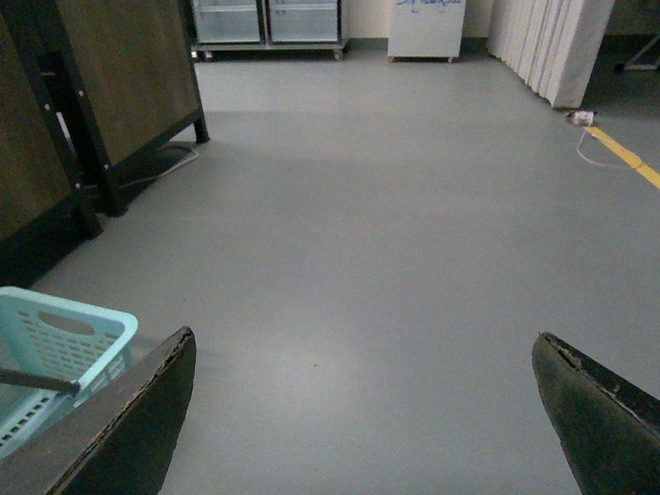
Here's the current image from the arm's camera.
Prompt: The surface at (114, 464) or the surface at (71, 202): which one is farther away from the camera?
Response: surface at (71, 202)

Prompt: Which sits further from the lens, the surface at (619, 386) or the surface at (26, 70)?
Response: surface at (26, 70)

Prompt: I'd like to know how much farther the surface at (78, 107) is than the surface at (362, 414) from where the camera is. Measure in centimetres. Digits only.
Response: 39.6

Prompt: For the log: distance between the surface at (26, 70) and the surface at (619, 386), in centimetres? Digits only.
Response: 122.2

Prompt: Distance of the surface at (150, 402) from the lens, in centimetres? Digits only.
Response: 7.7

